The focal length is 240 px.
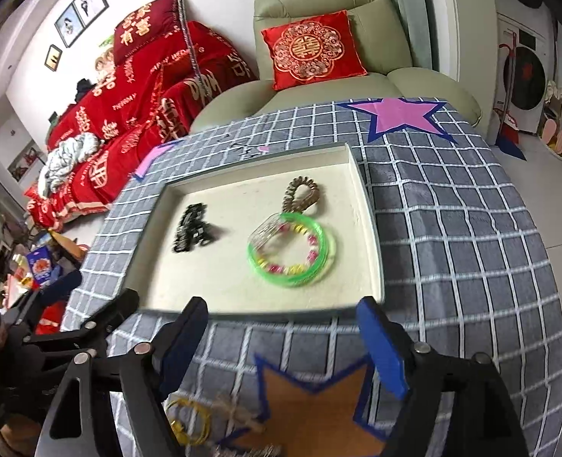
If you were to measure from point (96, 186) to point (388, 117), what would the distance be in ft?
5.416

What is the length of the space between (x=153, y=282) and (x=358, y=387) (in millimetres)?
263

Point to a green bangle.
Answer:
(292,248)

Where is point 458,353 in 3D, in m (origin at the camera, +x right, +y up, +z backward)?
(0.148, -0.101, -0.133)

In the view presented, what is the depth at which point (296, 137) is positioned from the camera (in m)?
0.378

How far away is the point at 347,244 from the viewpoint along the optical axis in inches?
8.99

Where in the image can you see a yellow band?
(190, 424)

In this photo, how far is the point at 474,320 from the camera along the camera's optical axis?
14.3cm

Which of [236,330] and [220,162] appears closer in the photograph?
[236,330]

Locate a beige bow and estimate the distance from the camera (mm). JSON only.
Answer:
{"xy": [236, 414], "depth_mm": 152}

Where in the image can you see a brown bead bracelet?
(301,194)

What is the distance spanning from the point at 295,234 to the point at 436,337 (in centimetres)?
17.3

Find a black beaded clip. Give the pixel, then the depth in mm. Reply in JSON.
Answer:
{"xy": [186, 229], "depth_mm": 290}

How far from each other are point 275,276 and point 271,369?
8.6cm

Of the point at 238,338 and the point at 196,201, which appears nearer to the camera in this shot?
the point at 238,338

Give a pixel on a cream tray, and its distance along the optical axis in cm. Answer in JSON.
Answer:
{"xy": [250, 299], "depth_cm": 21.9}

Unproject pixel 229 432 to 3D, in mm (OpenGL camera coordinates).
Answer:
(-46, -177, -144)

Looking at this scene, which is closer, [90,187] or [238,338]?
[238,338]

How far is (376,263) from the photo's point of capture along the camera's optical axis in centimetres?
18.0

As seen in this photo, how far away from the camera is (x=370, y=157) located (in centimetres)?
30.0

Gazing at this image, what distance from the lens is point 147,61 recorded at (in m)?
1.123

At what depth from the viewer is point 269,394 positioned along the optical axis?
16.1cm

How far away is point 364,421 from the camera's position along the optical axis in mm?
127
